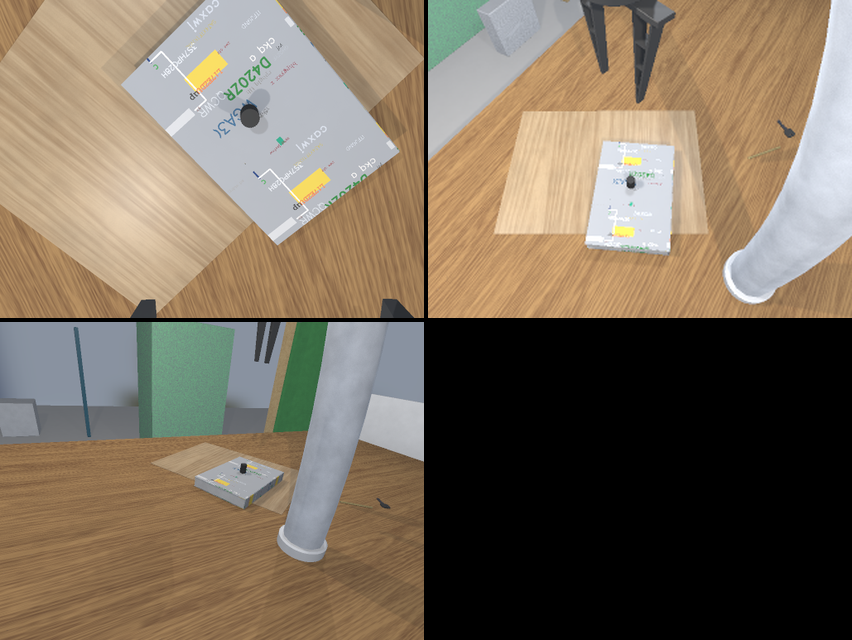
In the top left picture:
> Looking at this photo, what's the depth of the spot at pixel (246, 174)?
394 mm
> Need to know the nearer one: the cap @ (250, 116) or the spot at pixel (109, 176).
the cap @ (250, 116)
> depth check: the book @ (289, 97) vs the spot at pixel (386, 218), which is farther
the spot at pixel (386, 218)
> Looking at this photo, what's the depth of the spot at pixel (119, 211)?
445 mm
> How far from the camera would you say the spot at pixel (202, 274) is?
464 mm
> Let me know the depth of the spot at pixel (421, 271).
446 mm
